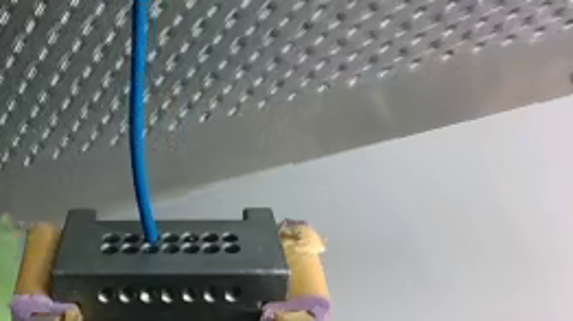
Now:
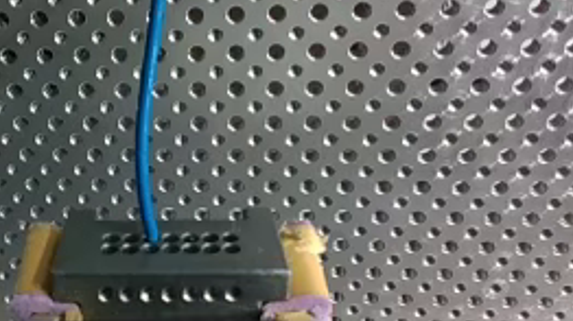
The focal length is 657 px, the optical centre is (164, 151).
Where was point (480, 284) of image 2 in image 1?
[307, 7]
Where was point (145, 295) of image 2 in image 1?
moved
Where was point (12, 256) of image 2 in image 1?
out of view
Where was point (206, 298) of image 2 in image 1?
moved
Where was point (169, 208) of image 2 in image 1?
out of view
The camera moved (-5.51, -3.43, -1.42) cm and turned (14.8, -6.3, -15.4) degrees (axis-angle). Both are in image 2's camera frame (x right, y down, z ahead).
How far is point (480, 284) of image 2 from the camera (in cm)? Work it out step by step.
Match in image 1: (307, 7)
Lens distortion: small
Corrected for the turn = (307, 7) rotated by (-14.8, 6.3, 15.4) degrees = (393, 229)
Shift in x = 393 - 480 = -87 px
Pixels from centre = 393 - 164 = 229 px
Depth = (focal length × move right - pixels from centre × move ahead) / shift = (657 × (-5.51) - 229 × (-1.42)) / (-87) = (-3620.07 - (-325.18)) / (-87) = -3294.89 / (-87) = 37.9 cm
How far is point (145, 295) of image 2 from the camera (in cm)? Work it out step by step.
Match in image 1: it moved, so can't triangulate
Estimated depth ≈ 11.0 cm
